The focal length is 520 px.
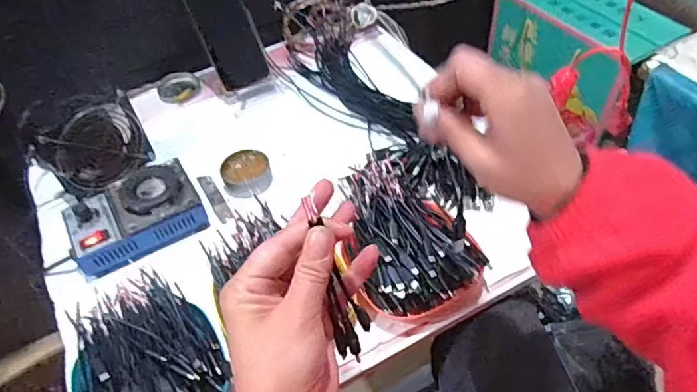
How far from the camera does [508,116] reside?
319 millimetres

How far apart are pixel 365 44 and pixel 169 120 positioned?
1.078 ft

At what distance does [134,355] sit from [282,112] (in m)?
0.42

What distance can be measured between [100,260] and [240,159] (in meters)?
0.21

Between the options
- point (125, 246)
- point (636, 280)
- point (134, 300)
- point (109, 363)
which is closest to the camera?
point (636, 280)

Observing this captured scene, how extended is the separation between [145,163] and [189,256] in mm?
213

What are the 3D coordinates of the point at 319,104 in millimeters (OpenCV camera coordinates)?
(-43, -137, 786)

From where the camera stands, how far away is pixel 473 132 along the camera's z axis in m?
0.35

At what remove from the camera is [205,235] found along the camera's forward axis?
586 millimetres

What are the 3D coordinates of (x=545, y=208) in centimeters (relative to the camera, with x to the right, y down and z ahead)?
(12.8, 0.8, 33.6)

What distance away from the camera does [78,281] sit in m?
0.60

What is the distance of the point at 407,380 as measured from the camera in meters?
1.00

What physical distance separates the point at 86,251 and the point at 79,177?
13.5 centimetres

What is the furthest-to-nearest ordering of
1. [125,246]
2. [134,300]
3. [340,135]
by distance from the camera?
[340,135] > [125,246] > [134,300]

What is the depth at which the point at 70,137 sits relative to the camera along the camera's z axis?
0.64 meters

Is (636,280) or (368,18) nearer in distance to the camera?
(636,280)

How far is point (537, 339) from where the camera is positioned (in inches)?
20.89

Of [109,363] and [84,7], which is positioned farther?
[84,7]

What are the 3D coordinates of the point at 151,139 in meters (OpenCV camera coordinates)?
(-0.277, -0.079, 0.737)

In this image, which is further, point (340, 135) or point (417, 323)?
point (340, 135)

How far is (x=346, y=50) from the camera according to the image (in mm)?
853

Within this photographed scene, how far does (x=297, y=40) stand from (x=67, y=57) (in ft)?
1.13

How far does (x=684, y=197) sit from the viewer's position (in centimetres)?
32.2
